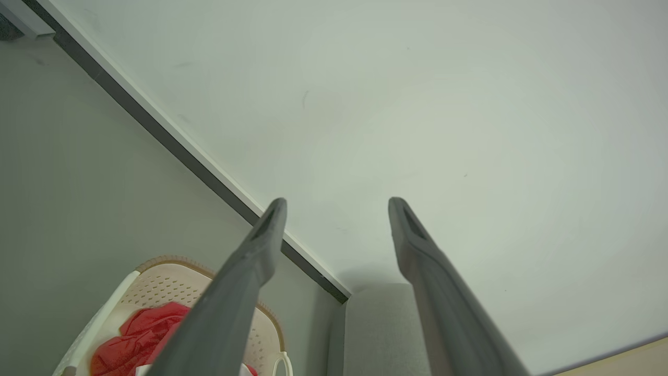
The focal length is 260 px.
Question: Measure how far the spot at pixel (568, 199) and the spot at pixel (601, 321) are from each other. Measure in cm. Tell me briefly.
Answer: Estimated: 67.0 cm.

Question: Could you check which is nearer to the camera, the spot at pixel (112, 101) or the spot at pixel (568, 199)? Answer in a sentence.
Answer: It looks like the spot at pixel (112, 101) is nearer.

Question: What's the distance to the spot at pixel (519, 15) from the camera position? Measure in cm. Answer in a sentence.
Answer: Its depth is about 45.0 cm.

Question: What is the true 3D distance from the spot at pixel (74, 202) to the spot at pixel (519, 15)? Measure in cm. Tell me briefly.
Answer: Just about 84.4 cm.

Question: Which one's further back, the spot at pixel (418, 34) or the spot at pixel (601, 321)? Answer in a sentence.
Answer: I'd go with the spot at pixel (601, 321).

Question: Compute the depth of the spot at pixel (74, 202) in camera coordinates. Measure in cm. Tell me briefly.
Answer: About 40.4 cm.

